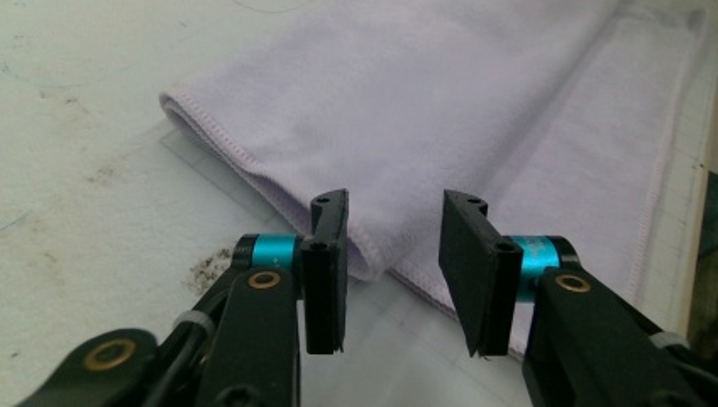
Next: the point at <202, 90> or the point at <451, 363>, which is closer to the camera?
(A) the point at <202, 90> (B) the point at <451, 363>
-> (B)
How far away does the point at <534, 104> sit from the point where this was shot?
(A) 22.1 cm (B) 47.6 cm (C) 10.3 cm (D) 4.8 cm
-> (A)
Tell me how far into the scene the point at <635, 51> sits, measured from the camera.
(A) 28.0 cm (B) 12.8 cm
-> (A)
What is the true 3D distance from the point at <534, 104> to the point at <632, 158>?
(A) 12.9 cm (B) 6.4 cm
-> (B)
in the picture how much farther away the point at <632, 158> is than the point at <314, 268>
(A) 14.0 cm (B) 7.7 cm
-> (A)
